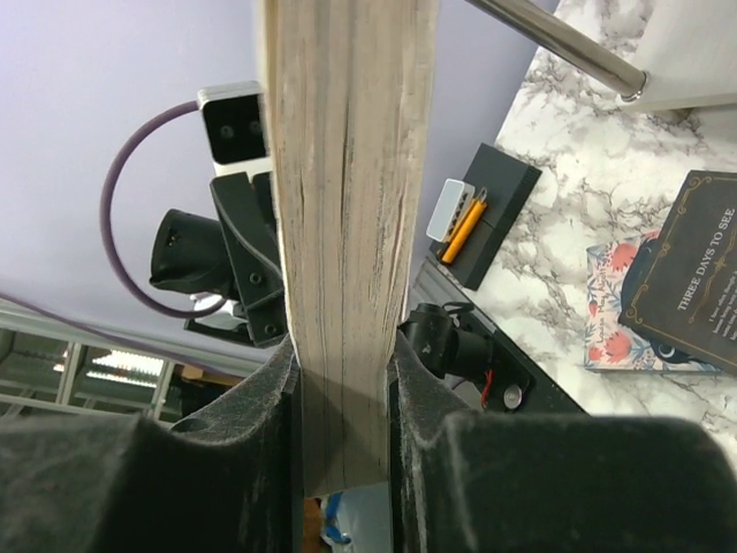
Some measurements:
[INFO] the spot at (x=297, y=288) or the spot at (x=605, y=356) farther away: spot at (x=605, y=356)
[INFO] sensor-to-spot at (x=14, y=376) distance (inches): 93.8
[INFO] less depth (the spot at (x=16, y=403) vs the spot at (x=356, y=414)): spot at (x=356, y=414)
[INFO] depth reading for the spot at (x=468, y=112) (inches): 30.8
